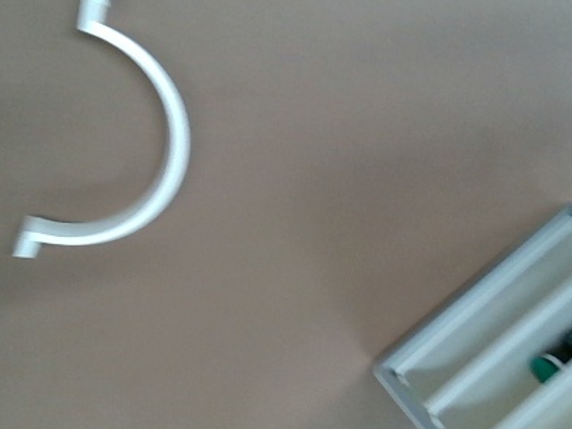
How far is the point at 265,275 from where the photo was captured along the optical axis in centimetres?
49.5

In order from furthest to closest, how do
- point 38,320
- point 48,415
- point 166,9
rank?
1. point 48,415
2. point 38,320
3. point 166,9

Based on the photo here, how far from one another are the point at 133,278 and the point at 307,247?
156 mm

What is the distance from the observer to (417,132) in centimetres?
49.3

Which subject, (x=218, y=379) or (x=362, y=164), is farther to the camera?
(x=218, y=379)

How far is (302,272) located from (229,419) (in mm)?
176

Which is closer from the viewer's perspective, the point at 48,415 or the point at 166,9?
the point at 166,9

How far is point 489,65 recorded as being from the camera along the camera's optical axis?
19.39 inches

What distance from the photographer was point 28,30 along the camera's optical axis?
1.228 feet

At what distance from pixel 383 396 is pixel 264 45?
0.393m

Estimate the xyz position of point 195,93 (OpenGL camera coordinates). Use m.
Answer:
(-0.068, 0.091, -0.422)

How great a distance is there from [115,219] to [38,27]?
143 millimetres

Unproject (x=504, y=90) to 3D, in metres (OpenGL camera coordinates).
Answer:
(0.199, 0.112, -0.507)

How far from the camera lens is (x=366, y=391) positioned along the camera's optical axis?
1.916 feet

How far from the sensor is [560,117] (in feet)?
1.760

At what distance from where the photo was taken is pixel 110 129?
0.411 metres

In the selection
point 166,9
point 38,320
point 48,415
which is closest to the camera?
point 166,9

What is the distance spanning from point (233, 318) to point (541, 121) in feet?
1.150

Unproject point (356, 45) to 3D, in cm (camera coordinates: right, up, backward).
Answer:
(5.7, 13.4, -44.9)

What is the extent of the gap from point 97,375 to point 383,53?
0.371m

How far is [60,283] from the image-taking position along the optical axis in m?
0.438

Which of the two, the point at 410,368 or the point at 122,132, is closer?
the point at 122,132

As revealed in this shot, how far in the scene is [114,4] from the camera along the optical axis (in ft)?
1.265
